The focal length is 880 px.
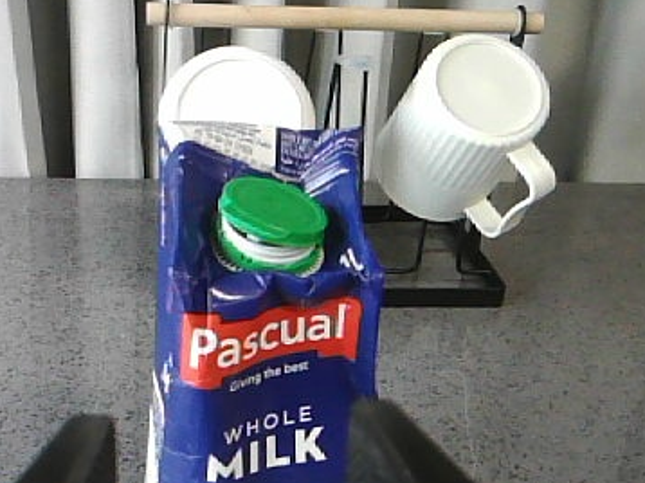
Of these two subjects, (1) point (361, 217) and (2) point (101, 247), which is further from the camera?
(2) point (101, 247)

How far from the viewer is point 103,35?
66.1 centimetres

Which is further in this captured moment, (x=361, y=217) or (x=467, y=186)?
(x=467, y=186)

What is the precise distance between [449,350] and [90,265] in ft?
0.80

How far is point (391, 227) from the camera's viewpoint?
668mm

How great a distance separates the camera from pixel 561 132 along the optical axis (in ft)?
2.67

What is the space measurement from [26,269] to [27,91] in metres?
0.17

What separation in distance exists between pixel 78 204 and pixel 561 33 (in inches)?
16.87

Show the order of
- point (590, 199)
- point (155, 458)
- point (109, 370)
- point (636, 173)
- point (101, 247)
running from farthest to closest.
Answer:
1. point (636, 173)
2. point (590, 199)
3. point (101, 247)
4. point (109, 370)
5. point (155, 458)

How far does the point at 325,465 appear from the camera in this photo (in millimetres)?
251

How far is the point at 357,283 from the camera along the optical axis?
23.2 cm

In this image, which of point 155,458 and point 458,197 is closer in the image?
point 155,458

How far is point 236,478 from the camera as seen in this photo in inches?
9.43

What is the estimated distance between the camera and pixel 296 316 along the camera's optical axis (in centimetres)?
23.6

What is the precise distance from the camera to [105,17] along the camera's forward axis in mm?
655

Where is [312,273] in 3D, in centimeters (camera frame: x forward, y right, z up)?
(23.4, -0.3, -0.8)

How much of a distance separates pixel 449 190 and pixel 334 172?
0.29 m

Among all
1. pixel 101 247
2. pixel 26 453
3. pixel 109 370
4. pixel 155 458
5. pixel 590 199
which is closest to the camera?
pixel 155 458

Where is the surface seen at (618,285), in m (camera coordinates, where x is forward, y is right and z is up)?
(0.629, 0.203, -0.030)

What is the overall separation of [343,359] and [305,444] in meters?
0.03

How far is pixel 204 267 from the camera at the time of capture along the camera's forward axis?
228mm

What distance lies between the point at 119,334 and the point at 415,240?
0.24 m

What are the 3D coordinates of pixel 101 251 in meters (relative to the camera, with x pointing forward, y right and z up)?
(0.606, -0.154, -0.007)
